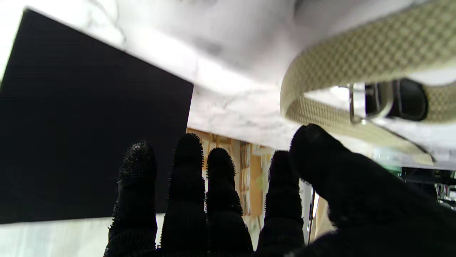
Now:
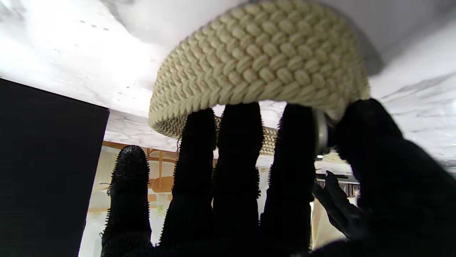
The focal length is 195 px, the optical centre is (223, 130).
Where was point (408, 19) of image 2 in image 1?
out of view
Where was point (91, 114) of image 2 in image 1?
[182, 87]
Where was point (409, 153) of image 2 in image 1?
on the gripper
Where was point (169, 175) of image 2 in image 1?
hidden
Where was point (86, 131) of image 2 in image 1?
[179, 102]
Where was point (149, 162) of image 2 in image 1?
hidden
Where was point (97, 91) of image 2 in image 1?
[203, 66]
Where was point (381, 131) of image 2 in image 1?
on the gripper
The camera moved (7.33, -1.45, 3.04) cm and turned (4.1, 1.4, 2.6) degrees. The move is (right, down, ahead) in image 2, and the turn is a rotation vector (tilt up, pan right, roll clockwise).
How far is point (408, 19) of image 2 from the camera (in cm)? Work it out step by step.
Same point in image 1: out of view, so can't triangulate
Estimated depth: about 6.3 cm
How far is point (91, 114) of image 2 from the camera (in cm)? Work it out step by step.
Same point in image 1: (182, 87)
Lens distortion: small
With the camera's turn undone = (182, 87) rotated by (-4.1, -1.4, -2.6) degrees = (176, 103)
Parallax in x = 176 - 91 = 85 px
Pixels from centre = 176 - 223 = -47 px
Depth = (focal length * move right - pixels from centre * move ahead) / parallax = (195 * 7.33 - (-47) * 3.04) / 85 = (1429.35 - (-142.88)) / 85 = 1572.23 / 85 = 18.5 cm
